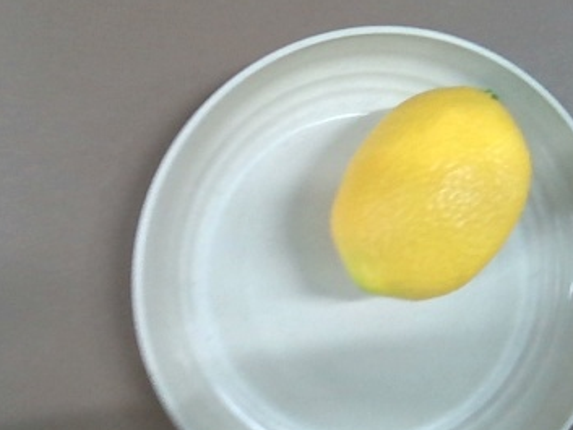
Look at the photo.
Question: i need the depth for the spot at [297, 137]
Answer: 25.6 cm

Question: i need the depth for the spot at [205, 85]
Answer: 26.0 cm

Question: i need the depth for the spot at [372, 279]
Answer: 21.9 cm

Question: i need the depth for the spot at [245, 26]
Answer: 26.3 cm

Question: i need the depth for the spot at [435, 132]
Answer: 20.9 cm

